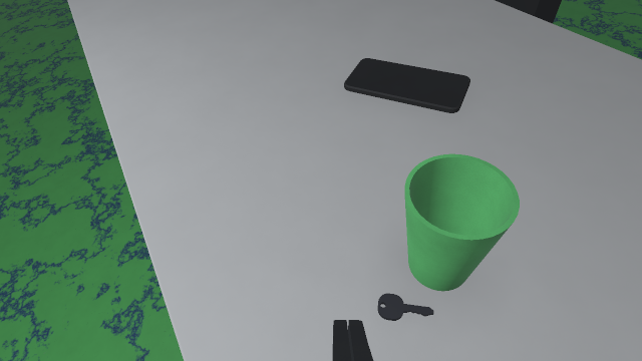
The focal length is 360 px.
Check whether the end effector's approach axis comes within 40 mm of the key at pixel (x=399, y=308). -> no
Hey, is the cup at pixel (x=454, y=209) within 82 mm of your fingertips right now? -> no
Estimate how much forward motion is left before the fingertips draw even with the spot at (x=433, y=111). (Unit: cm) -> 31.6 cm
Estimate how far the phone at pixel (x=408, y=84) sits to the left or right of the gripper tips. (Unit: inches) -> right: 3.8 in
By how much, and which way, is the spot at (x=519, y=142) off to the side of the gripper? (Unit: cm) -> right: 19.2 cm
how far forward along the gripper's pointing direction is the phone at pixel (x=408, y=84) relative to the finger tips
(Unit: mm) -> 348 mm
